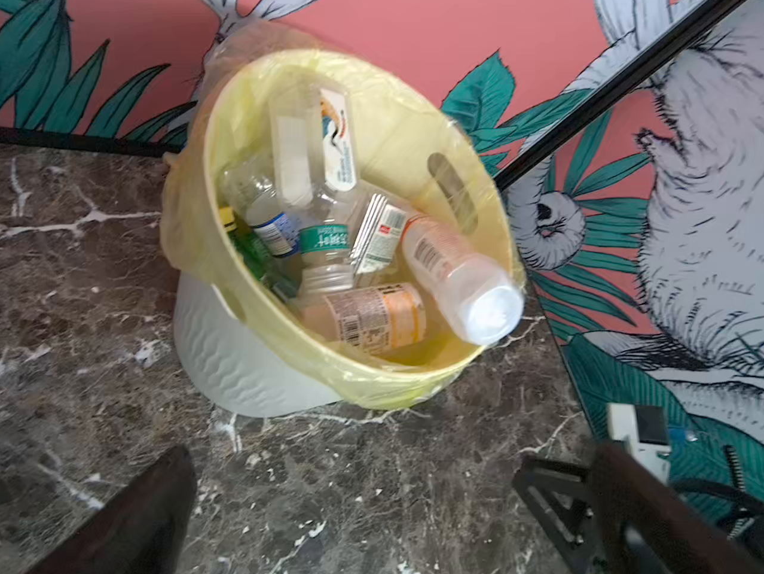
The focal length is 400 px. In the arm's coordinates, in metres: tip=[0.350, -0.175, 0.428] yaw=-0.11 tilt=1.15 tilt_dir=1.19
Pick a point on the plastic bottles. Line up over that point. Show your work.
Plastic bottles: at (454, 273)
Where the gripper would land: (167, 518)
Error right in the picture ≈ 0.115 m
Error up in the picture ≈ 0.133 m
Picture right, in the arm's axes = (cos(yaw), sin(yaw)) = (cos(-0.11), sin(-0.11)) = (0.994, -0.110)
Picture up, in the arm's axes = (-sin(yaw), cos(yaw)) = (0.110, 0.994)
Move = error right × picture right + error up × picture up = 0.115 × (0.994, -0.110) + 0.133 × (0.110, 0.994) = (0.129, 0.120) m
New position = tip + move = (0.350, -0.175) + (0.129, 0.120) = (0.479, -0.055) m
Length of the move = √(0.129² + 0.120²) = 0.176 m
Lined up before the move (within 0.02 m)? 0.176 ≥ 0.02, so no
